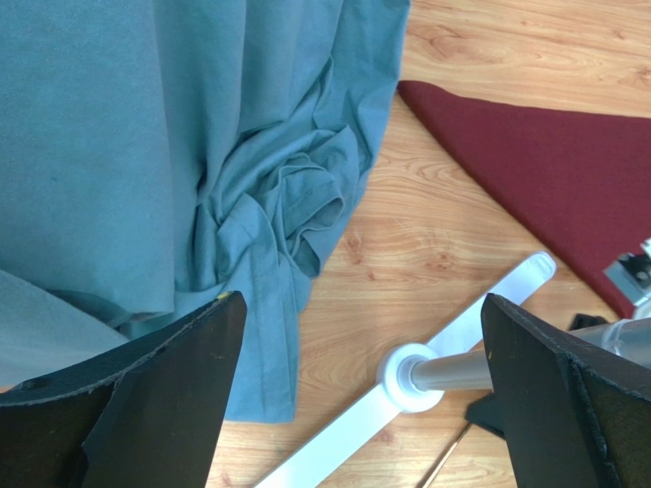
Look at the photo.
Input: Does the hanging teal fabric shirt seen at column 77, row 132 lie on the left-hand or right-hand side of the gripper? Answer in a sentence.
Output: To reach the hanging teal fabric shirt seen at column 77, row 132, the hand has to go left.
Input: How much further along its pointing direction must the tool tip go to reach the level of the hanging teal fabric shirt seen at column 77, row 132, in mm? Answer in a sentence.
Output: The fingertips would come level with the hanging teal fabric shirt seen at column 77, row 132 after a forward move of 59 millimetres.
